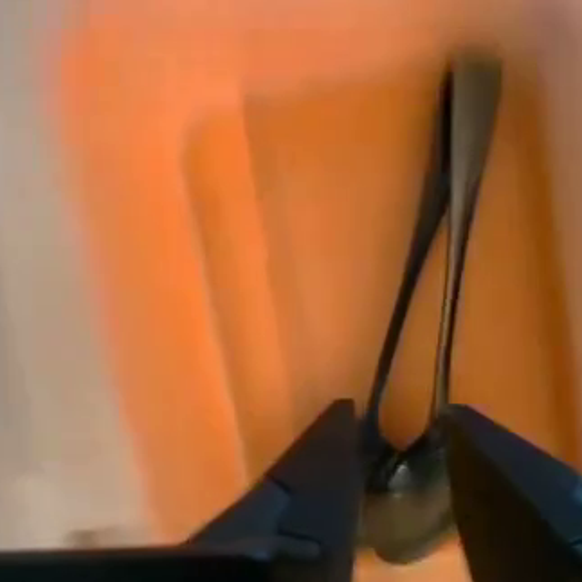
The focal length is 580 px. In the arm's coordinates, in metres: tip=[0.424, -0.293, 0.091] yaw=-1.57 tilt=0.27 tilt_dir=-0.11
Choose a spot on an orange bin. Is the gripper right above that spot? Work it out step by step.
Orange bin: pixel (247, 107)
Spot straight below the gripper: (382, 354)
Error right in the image ≈ -0.045 m
Error up in the image ≈ 0.082 m
Image right, in the arm's axes = (cos(yaw), sin(yaw)) = (cos(-1.57), sin(-1.57)) = (0.001, -1.000)
Image up, in the arm's axes = (-sin(yaw), cos(yaw)) = (1.000, 0.001)
Move = error right × image right + error up × image up = -0.045 × (0.001, -1.000) + 0.082 × (1.000, 0.001) = (0.082, 0.045) m
Goal = tip + move = (0.424, -0.293) + (0.082, 0.045) = (0.506, -0.248) m
Length of the move = √(0.082² + 0.045²) = 0.094 m
Lined up (within 0.02 m)? 0.094 ≥ 0.02, so no
